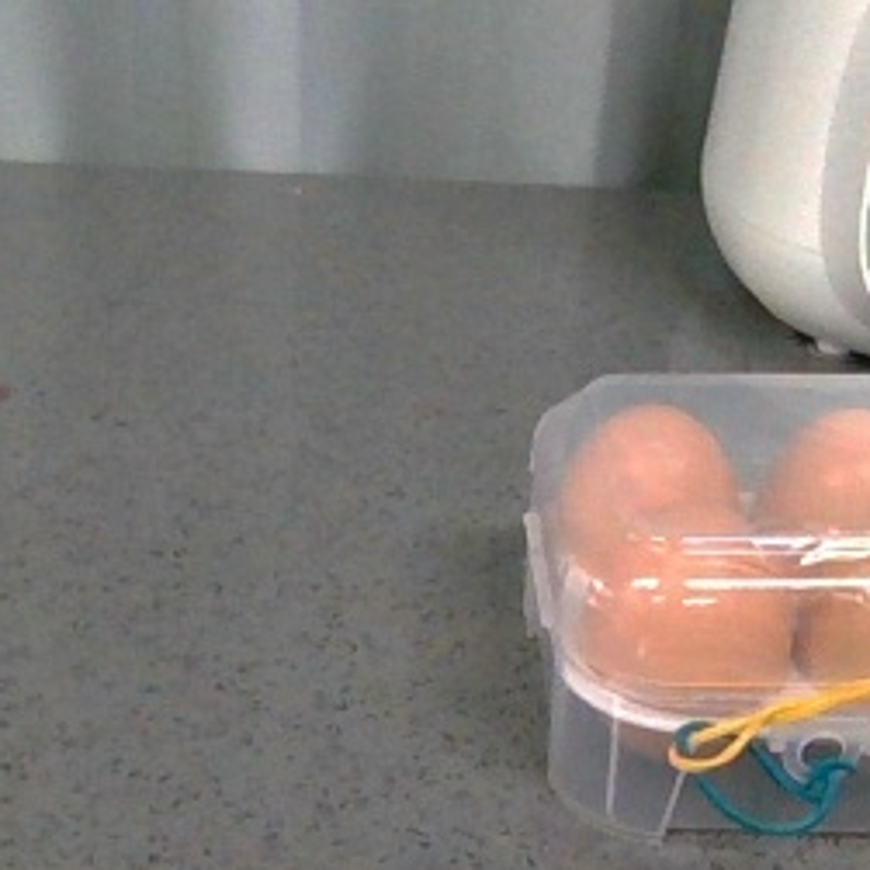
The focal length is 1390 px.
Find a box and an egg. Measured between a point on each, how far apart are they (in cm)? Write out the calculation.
Box: at (795, 594), depth ≈ 26.3 cm
Egg: at (684, 611), depth ≈ 26.1 cm
Offset in the image plane ≈ 2.2 cm
Depth offset = 26.3 - 26.1 = 0.2 cm
Distance = √(offset in the image plane² + depth offset²) = √(2.2² + 0.2²) = 2.2 cm
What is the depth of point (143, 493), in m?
0.40
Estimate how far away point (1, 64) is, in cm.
67.9
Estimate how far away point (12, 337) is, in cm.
50.2
